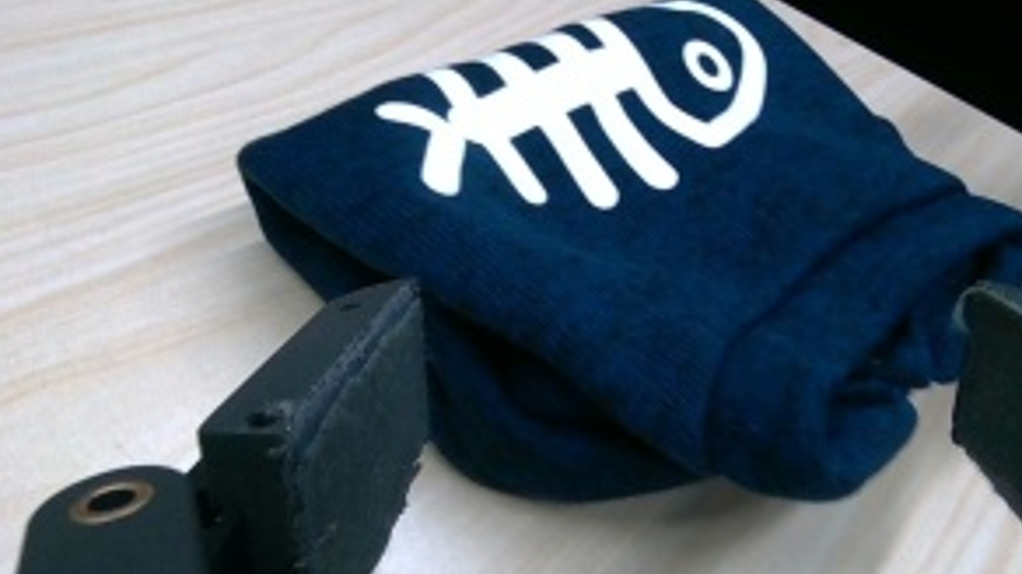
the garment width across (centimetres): 16
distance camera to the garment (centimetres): 21
